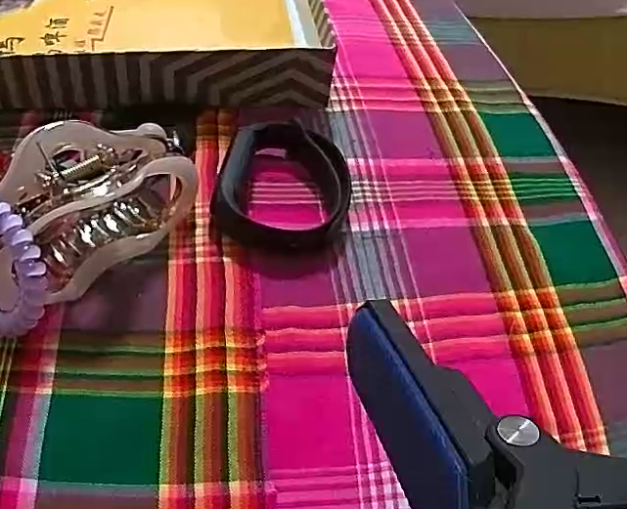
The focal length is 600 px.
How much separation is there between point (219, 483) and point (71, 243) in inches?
3.75

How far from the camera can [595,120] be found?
46.54 inches

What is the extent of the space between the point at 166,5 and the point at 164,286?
0.694ft

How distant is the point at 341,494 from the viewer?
0.576ft

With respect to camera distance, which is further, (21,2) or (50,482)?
(21,2)

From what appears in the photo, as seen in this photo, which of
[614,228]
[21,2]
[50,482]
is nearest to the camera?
[50,482]

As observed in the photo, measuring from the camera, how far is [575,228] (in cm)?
26.5

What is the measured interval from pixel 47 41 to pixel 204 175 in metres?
0.14

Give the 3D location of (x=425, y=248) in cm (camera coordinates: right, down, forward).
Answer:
(4.7, -0.1, 24.6)

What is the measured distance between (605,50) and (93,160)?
0.84 meters

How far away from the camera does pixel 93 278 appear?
20.9 centimetres

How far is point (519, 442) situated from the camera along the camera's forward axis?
8.4 cm

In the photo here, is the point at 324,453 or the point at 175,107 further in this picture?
the point at 175,107

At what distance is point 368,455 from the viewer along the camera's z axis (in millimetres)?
186

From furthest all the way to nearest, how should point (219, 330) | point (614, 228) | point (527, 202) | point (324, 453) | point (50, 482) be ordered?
point (614, 228) → point (527, 202) → point (219, 330) → point (324, 453) → point (50, 482)

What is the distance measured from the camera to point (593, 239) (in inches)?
10.32

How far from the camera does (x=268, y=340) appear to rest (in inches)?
8.18

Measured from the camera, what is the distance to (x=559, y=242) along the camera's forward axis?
0.847 feet

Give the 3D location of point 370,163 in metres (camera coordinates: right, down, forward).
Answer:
(0.027, -0.041, 0.275)

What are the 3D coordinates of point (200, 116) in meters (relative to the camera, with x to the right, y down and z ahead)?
(-0.054, -0.066, 0.279)

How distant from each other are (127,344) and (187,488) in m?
0.06

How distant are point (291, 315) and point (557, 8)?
718 mm

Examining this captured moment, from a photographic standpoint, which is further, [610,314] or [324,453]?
[610,314]
